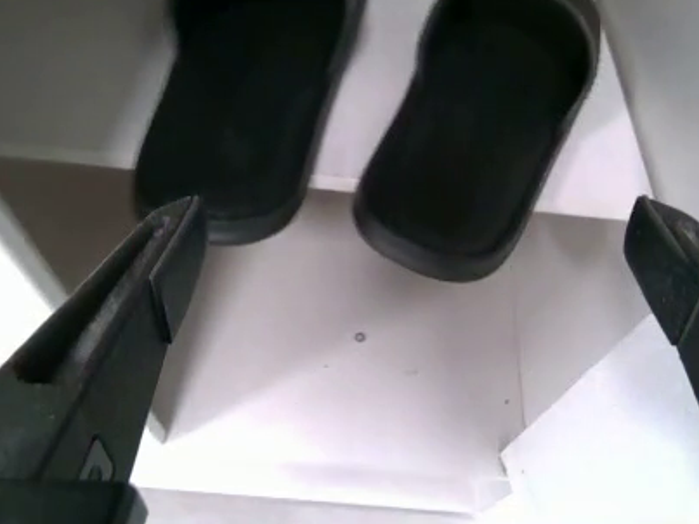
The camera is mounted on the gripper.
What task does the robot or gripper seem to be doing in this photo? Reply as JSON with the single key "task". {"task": "placing a pair of slippers on a shelf or picking them up from it"}
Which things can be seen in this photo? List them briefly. Two black slippers, white shelving, dark gripper jaws
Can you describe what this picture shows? A pair of black slippers sticks out over the edge of a white shelf, with dark gripper jaws at the left and right sides of the view.
Give me the range from the camera to the black slippers located at <470, 132>. I need it in centimeters. Write numbers in words. Twenty-four centimetres
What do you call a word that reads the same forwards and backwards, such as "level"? A palindrome
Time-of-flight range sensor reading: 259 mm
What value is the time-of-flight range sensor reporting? The time-of-flight range sensor is reporting 259 mm.
Please tell me the depth of pixel <425, 219> as seen from the camera. I need it in centimeters. Write numbers in words. Twenty-two centimetres
